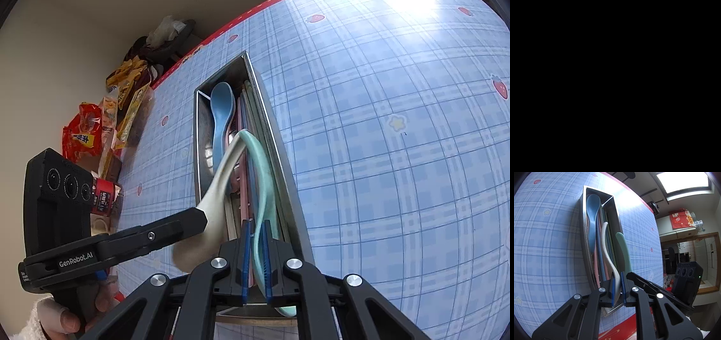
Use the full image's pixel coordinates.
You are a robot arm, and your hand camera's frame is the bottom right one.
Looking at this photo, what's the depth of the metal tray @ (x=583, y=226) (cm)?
11.9 cm
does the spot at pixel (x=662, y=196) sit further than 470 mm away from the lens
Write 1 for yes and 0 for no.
1
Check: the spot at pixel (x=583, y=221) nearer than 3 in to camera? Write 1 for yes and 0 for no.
0
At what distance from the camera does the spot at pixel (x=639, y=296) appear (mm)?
68 mm
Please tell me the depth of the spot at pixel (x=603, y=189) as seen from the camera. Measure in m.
0.210 m
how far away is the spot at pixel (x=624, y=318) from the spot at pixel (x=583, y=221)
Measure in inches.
11.7 in
